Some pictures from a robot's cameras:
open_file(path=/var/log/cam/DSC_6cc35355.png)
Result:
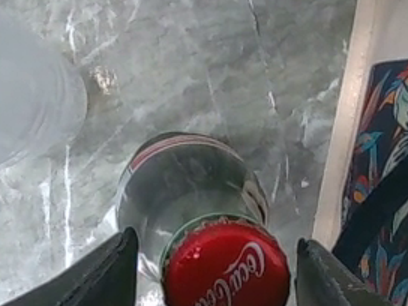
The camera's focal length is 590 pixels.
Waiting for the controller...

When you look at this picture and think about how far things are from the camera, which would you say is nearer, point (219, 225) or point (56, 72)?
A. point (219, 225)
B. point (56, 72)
A
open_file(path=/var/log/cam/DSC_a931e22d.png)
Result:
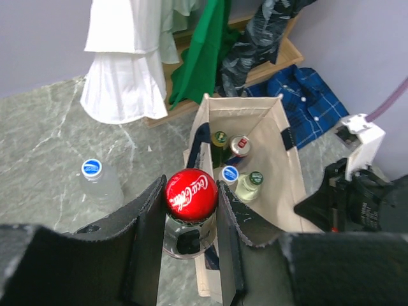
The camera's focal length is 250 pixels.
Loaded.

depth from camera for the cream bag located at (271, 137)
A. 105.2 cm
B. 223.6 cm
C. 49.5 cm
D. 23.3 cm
C
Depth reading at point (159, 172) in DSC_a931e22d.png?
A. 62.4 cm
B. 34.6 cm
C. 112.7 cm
A
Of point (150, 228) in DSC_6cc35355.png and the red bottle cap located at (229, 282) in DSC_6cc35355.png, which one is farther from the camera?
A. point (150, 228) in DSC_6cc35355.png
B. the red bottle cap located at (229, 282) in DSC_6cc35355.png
A
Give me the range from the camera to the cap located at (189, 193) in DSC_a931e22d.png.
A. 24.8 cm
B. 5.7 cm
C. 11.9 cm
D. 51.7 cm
C
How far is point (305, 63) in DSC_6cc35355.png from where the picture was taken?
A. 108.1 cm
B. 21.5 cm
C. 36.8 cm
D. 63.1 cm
C
